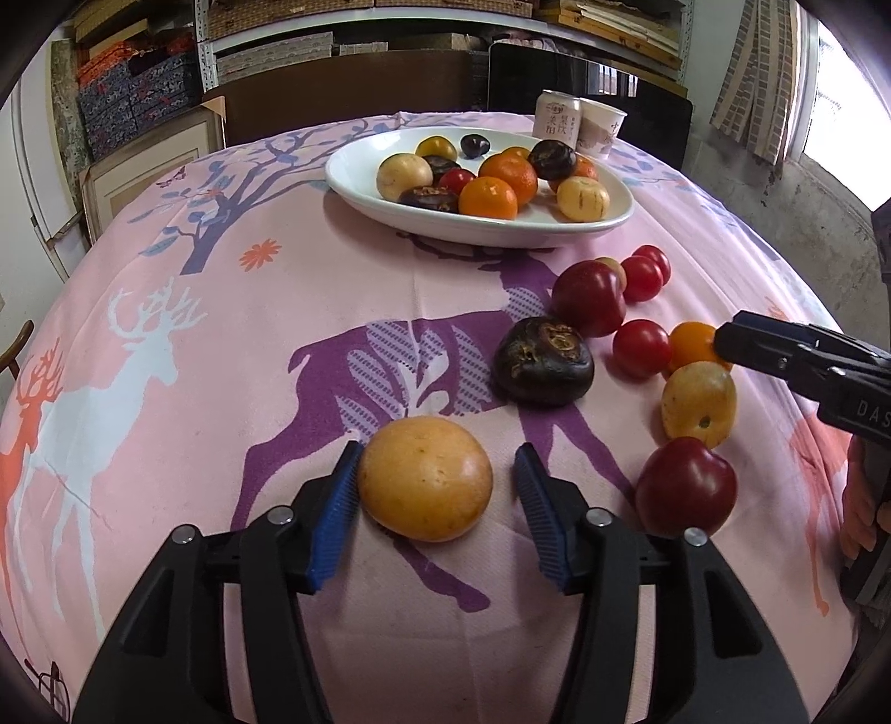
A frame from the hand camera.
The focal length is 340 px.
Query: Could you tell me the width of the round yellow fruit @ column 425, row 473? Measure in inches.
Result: 1.7
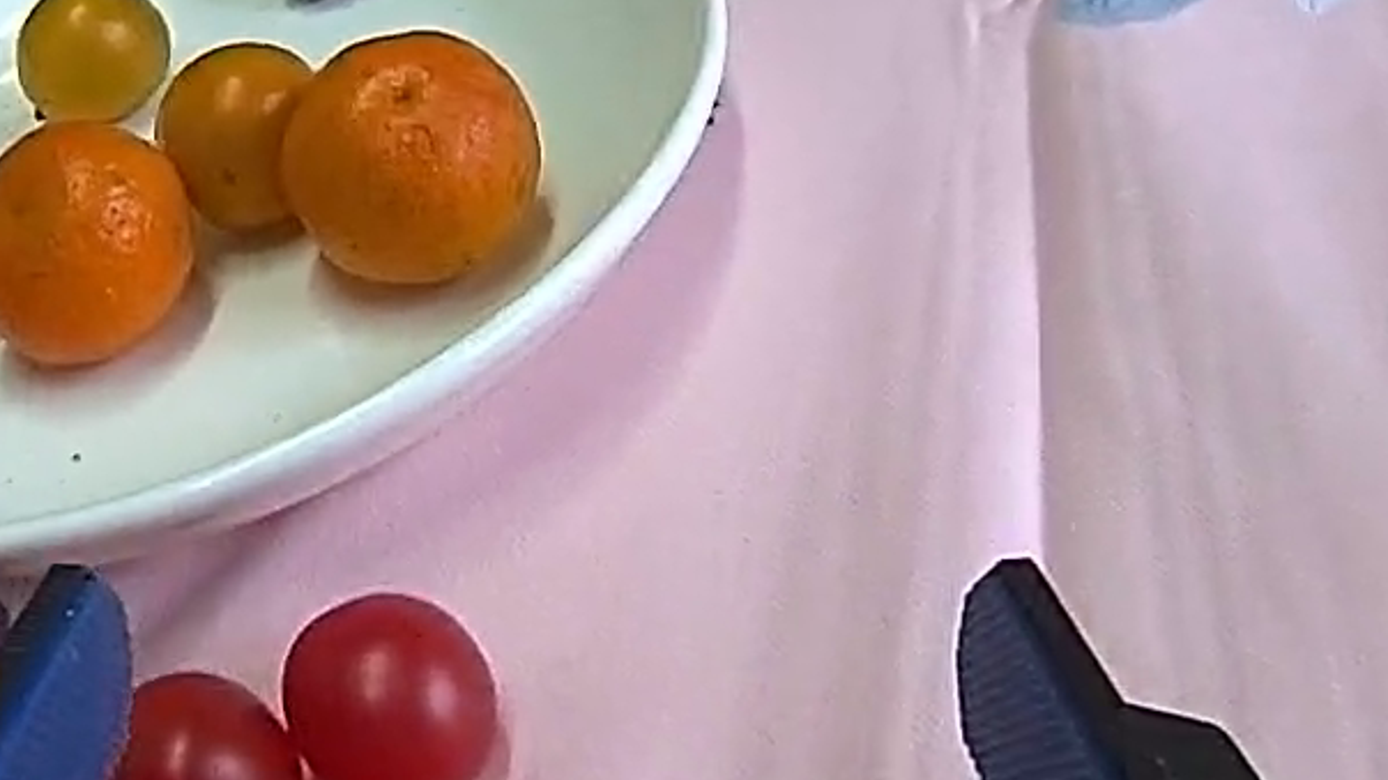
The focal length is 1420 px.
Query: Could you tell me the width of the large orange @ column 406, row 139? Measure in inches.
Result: 1.8
